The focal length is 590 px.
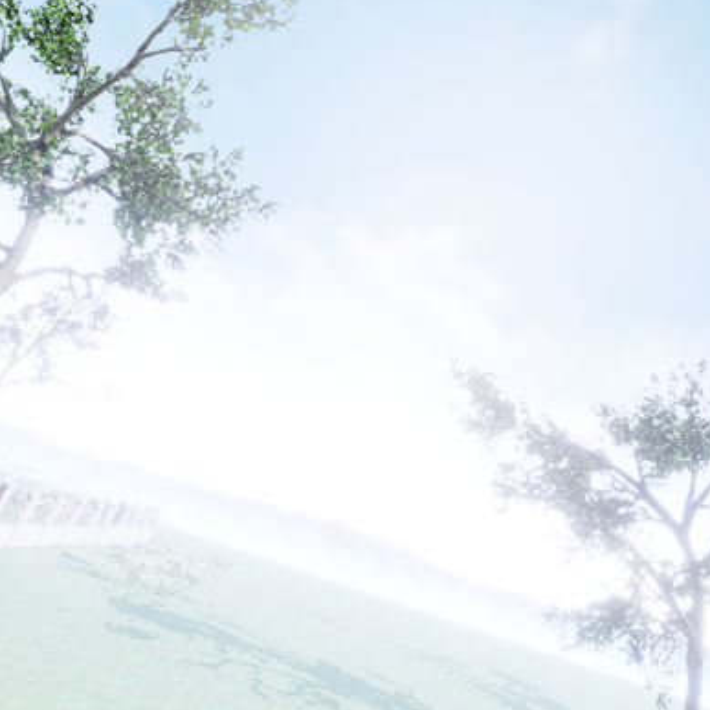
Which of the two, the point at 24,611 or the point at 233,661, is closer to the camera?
the point at 24,611

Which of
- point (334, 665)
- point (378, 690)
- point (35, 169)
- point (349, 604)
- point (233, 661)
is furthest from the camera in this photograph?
point (349, 604)

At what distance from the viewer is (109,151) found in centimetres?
3734

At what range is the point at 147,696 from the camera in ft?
53.6

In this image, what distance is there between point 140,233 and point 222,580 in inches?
1005

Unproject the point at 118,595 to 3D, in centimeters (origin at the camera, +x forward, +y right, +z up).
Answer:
(2820, -961, -988)

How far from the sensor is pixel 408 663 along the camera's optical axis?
36.5 metres

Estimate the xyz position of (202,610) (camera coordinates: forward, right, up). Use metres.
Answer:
(31.28, -6.83, -11.87)

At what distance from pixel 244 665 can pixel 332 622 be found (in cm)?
2240

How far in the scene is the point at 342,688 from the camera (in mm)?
23587

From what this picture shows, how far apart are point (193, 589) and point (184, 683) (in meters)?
20.5

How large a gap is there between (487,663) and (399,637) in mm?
8380

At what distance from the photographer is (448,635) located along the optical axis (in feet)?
206

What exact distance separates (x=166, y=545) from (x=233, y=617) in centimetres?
2865

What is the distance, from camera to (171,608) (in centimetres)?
2889

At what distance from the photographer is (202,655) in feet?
72.0

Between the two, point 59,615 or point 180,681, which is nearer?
point 180,681

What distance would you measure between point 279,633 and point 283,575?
38640 mm

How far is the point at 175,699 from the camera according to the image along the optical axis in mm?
16672

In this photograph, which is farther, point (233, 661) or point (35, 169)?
point (35, 169)

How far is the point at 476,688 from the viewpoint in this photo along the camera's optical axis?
116ft

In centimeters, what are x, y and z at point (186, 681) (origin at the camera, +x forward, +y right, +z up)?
(1850, -440, -888)

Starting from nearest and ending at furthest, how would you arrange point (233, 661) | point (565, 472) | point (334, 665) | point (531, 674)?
point (565, 472)
point (233, 661)
point (334, 665)
point (531, 674)
